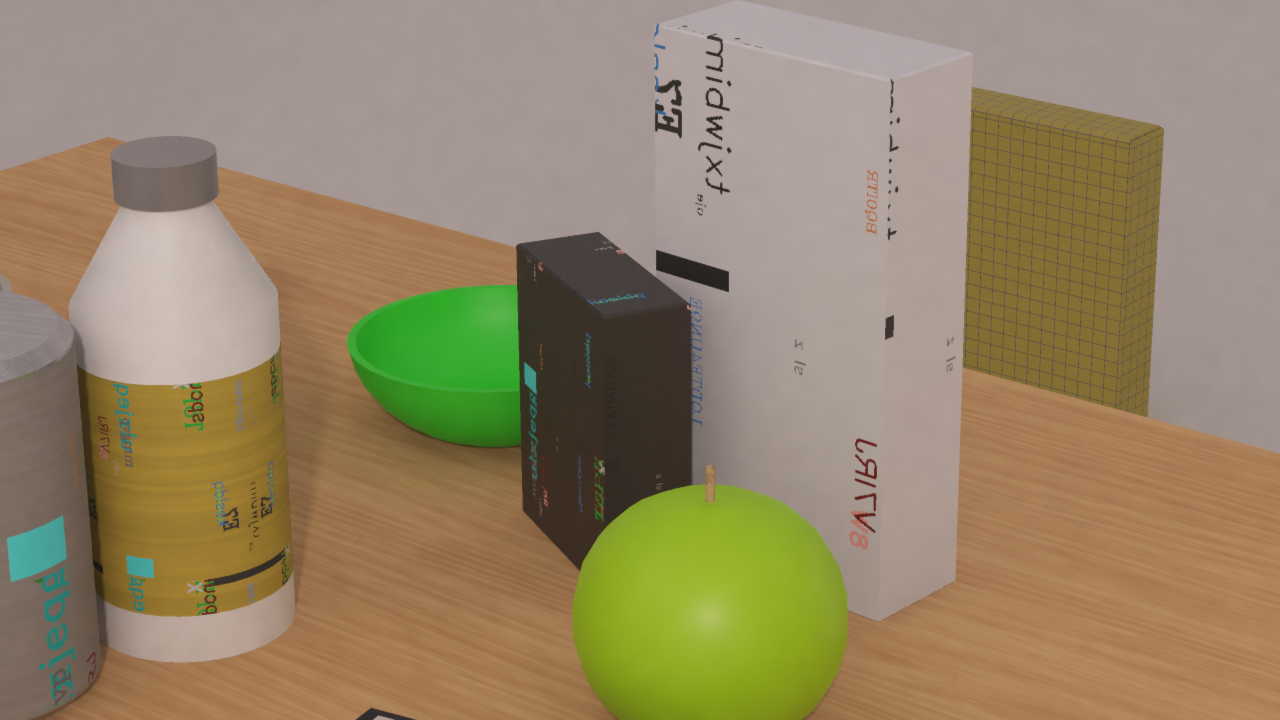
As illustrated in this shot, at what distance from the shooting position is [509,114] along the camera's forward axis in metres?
3.708

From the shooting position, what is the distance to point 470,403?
100.6 centimetres

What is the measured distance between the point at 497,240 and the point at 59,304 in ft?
6.914

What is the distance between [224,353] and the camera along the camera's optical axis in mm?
864

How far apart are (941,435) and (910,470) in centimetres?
1.6

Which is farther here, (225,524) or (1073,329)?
(1073,329)

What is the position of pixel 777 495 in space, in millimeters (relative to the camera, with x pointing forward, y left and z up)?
(928, -42, -41)

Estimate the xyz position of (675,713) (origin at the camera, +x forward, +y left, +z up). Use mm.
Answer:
(812, -9, -94)

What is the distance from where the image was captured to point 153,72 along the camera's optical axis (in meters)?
3.891

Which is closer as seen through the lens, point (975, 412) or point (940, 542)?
point (940, 542)

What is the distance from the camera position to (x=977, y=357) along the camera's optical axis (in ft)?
9.027

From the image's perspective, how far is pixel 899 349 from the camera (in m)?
0.886

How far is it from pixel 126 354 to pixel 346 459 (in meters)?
0.182

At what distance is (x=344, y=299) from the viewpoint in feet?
3.862

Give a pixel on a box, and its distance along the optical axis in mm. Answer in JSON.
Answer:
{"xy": [598, 387], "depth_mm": 907}

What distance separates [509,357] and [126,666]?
24.2 centimetres

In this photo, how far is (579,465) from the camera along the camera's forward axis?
93.3cm

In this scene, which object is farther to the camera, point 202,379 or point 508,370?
point 508,370
